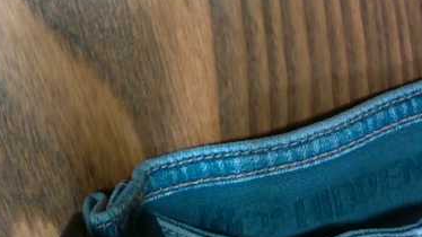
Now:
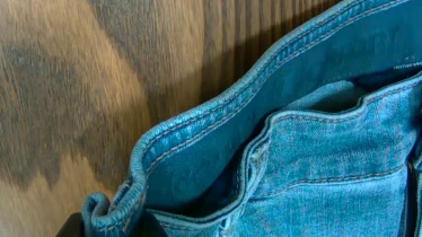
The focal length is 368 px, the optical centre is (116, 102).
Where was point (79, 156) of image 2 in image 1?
[40, 222]
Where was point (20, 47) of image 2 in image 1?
out of view
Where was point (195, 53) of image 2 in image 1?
[200, 38]
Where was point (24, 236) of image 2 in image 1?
out of view
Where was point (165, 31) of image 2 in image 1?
[143, 7]
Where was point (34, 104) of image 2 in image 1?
out of view
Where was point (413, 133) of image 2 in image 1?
out of view
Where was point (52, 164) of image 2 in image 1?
out of view
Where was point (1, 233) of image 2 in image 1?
out of view
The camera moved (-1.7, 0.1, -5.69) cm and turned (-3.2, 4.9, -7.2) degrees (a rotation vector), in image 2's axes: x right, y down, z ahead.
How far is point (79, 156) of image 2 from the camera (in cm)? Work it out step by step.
Same point in image 1: (40, 222)
Lens distortion: small
Without the rotation = (40, 222) rotated by (3.2, -4.9, 7.2) degrees = (-5, 190)
Shift in x = -5 - 79 = -84 px
Pixels from centre = -5 - 116 = -121 px
Depth = (focal length · move right - pixels from centre · move ahead) / shift = (368 · (-1.7) - (-121) · (-5.69)) / (-84) = (-625.6 - 688.49) / (-84) = -1314.09 / (-84) = 15.6 cm
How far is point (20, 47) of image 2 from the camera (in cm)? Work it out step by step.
Same point in image 1: out of view, so can't triangulate
Estimated depth ≈ 13.6 cm
